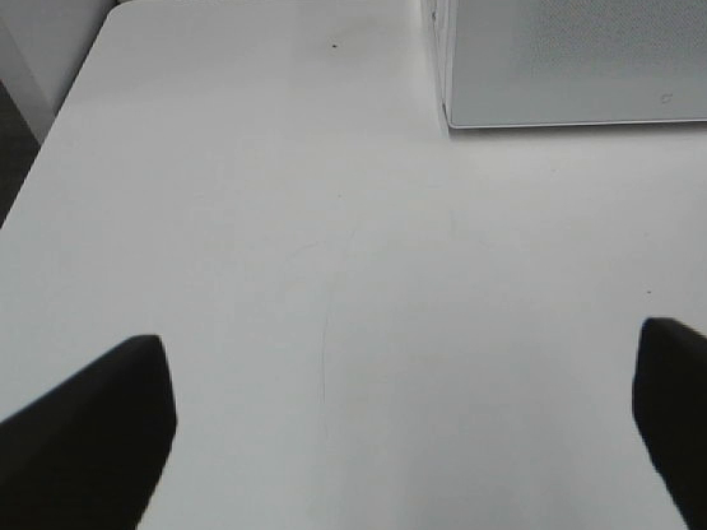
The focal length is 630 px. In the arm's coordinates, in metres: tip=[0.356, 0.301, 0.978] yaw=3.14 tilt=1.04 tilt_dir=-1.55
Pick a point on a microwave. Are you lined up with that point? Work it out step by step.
Microwave: pixel (550, 38)
Going straight down, the gripper lands: below the image
Gap right in the image ≈ 0.106 m
Gap up in the image ≈ 0.357 m
Image right, in the arm's axes = (cos(yaw), sin(yaw)) = (cos(3.14), sin(3.14)) = (-1.000, 0.002)
Image up, in the arm's axes = (-sin(yaw), cos(yaw)) = (-0.002, -1.000)
Move = gap right × image right + gap up × image up = 0.106 × (-1.000, 0.002) + 0.357 × (-0.002, -1.000) = (-0.107, -0.357) m
Target = tip + move = (0.356, 0.301) + (-0.107, -0.357) = (0.249, -0.056) m
Length of the move = √((-0.107)² + (-0.357)²) = 0.373 m
Lined up (within 0.02 m)? 0.373 ≥ 0.02, so no
